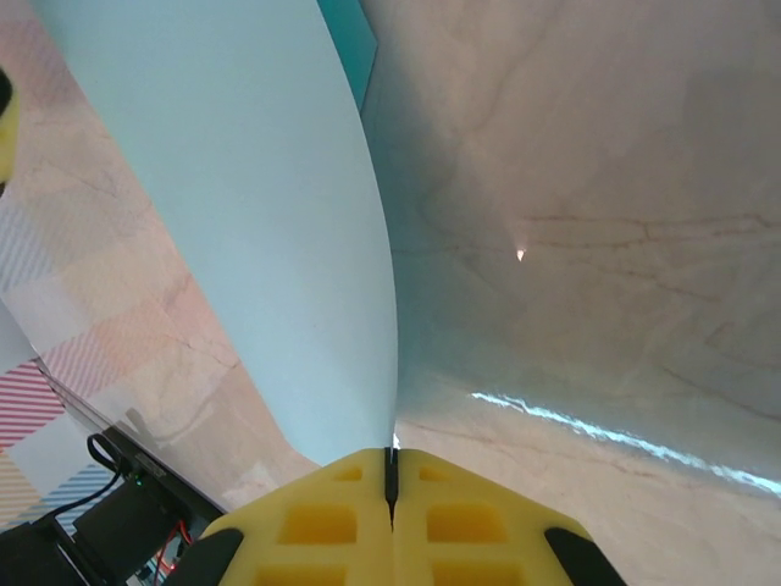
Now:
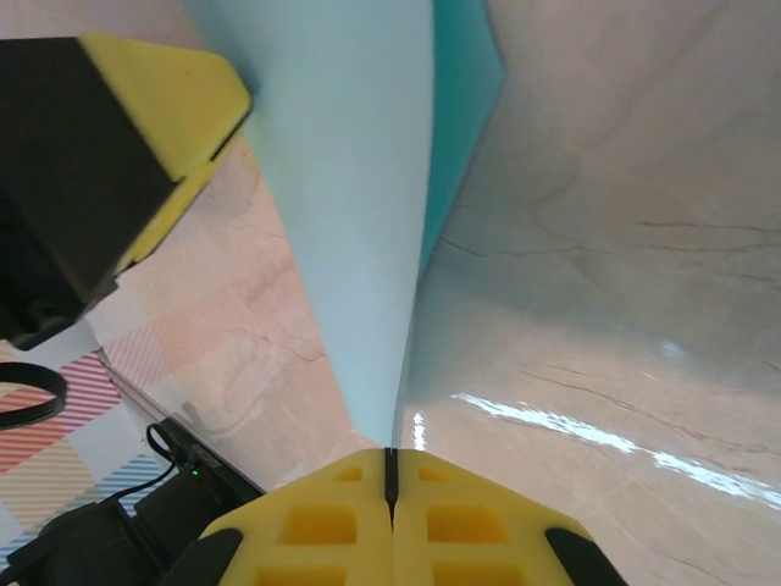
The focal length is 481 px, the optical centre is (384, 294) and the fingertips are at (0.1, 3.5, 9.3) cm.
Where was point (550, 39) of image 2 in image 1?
[418, 12]
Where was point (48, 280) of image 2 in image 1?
out of view
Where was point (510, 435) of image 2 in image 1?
[427, 440]
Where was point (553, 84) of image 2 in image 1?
[425, 63]
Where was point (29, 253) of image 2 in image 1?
out of view
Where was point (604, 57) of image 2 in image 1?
[473, 33]
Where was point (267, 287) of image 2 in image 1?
[181, 291]
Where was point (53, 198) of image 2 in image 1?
out of view
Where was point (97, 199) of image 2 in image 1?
out of view
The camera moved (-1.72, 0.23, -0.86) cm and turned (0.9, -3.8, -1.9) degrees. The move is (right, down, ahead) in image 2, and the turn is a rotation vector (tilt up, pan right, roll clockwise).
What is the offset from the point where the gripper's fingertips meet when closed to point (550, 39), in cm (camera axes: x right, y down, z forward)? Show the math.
Same point in image 1: (418, 12)
Lens distortion: small
Without the rotation = (418, 12) rotated by (-0.9, 3.8, 1.9) degrees = (459, 22)
Parallax in x = 459 − 550 = -91 px
Pixels from centre = 459 − 384 = 75 px
Depth = (focal length × move right − pixels from centre × move ahead) / parallax = (481 × (-1.72) − 75 × (-0.86)) / (-91) = (-827.32 − (-64.5)) / (-91) = -762.82 / (-91) = 8.4 cm
Right of the camera = (x − centre x) × depth / focal length = (550 − 384) × 8.4 / 481 = 2.9 cm
Down from the camera = (y − centre y) × depth / focal length = (39 − 294) × 8.4 / 481 = -4.5 cm
Offset = (right, down, depth) − fingertips = (2.9, -4.5, 8.4) − (0.1, 3.5, 9.3) = (2.8, -8.0, -0.9) cm
Between the fingers? no
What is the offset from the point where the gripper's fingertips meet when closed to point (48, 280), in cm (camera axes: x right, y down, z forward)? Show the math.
Same point in image 1: out of view, so can't triangulate
Depth ≈ 11.0 cm
Right of the camera = (x − centre x) × depth / focal length = (48 − 384) × 11.0 / 481 = -7.7 cm
Down from the camera = (y − centre y) × depth / focal length = (280 − 294) × 11.0 / 481 = -0.3 cm
Offset = (right, down, depth) − fingertips = (-7.7, -0.3, 11.0) − (0.1, 3.5, 9.3) = (-7.8, -3.8, 1.7) cm
Between the fingers? no
